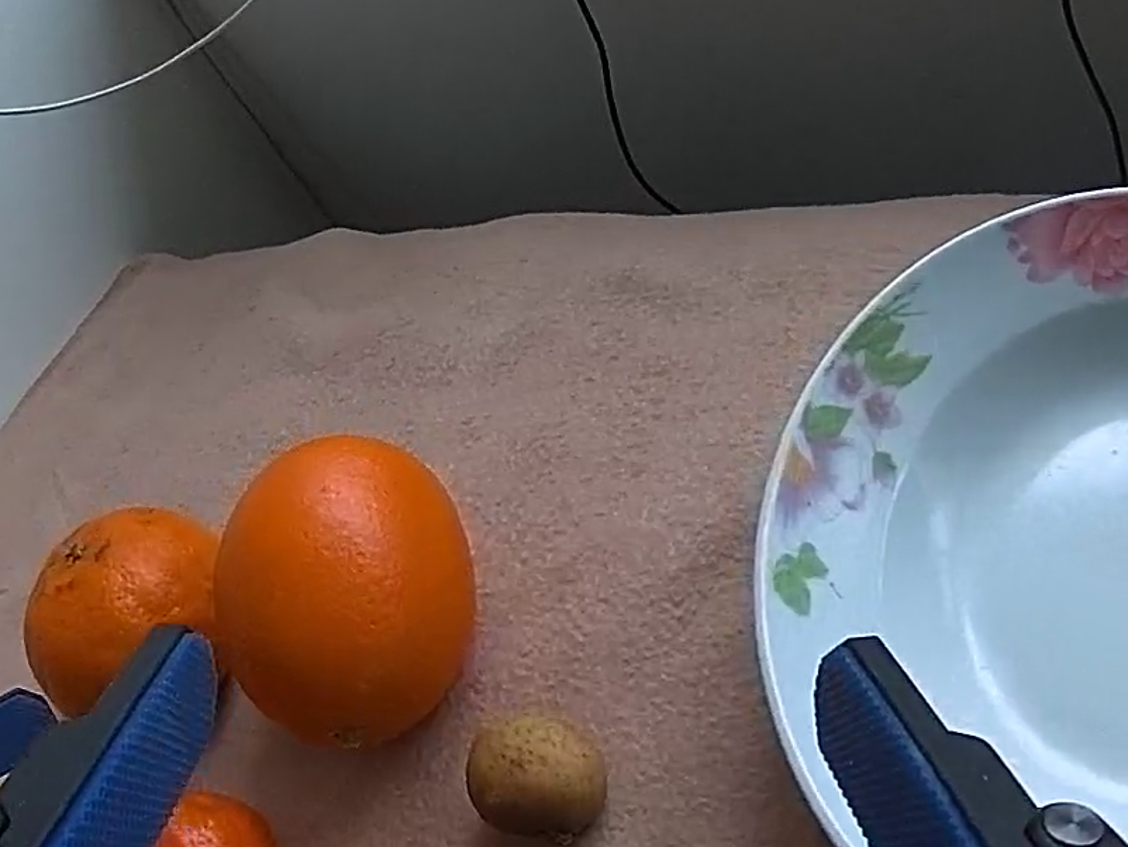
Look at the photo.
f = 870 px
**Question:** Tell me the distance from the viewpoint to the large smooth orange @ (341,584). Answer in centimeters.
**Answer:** The large smooth orange @ (341,584) sits about 18.2 centimeters away.

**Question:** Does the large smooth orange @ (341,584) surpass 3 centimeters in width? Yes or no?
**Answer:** Yes

